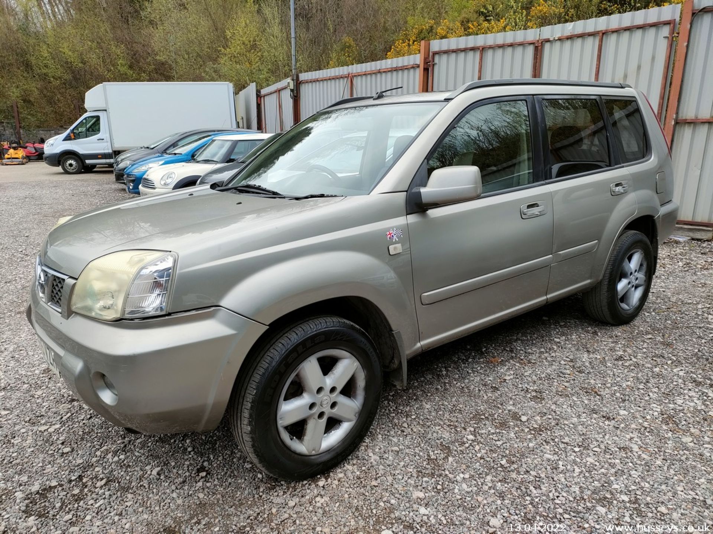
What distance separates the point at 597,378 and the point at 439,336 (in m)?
1.18

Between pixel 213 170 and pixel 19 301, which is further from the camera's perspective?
pixel 213 170

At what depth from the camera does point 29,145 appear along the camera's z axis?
25812mm

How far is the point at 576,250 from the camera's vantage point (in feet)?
10.9

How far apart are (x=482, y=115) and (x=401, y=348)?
1.41 m

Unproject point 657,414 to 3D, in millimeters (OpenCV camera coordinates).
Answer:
(1636, 804, 2764)

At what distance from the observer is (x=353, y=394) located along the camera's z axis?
242 centimetres

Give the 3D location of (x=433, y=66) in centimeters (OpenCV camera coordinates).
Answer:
(131, -343, 867)

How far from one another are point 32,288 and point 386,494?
198cm

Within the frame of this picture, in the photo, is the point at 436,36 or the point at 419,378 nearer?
the point at 419,378

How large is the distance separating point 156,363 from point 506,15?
809 inches

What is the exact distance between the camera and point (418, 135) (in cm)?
265

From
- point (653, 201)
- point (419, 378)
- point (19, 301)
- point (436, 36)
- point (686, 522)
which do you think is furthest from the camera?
point (436, 36)

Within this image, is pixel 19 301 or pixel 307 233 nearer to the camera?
pixel 307 233

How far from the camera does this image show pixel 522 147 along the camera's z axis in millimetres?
3074

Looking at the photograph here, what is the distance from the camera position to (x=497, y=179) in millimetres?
2930

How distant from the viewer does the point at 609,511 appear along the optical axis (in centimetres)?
208

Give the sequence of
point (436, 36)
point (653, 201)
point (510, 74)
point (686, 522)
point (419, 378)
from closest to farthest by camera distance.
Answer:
point (686, 522) → point (419, 378) → point (653, 201) → point (510, 74) → point (436, 36)

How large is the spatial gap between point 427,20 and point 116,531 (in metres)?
23.4

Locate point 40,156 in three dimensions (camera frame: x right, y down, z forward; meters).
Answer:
(-16.27, -5.71, 26.22)

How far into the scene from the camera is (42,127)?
2953 centimetres

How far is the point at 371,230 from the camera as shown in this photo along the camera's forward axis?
7.75 feet

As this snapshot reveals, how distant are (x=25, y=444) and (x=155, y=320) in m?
1.40
